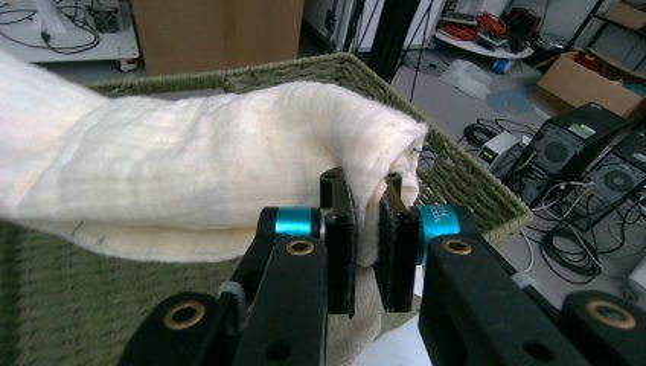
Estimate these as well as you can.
The front-to-back separation from the spot at pixel column 450, row 217 back to the spot at pixel column 20, row 313 is 16.1 centimetres.
Seen from the camera, the spot at pixel column 450, row 131 lies at a depth of 175.3 centimetres.
From where the picture was taken, the spot at pixel column 317, row 70 is about 37.0 centimetres away.
Relative to the camera, the spot at pixel column 166, row 19 sits at a depth of 137.3 centimetres.
The spot at pixel column 92, row 269 is at a depth of 27.1 centimetres.
The spot at pixel column 645, row 238 is at a depth of 139.8 centimetres.
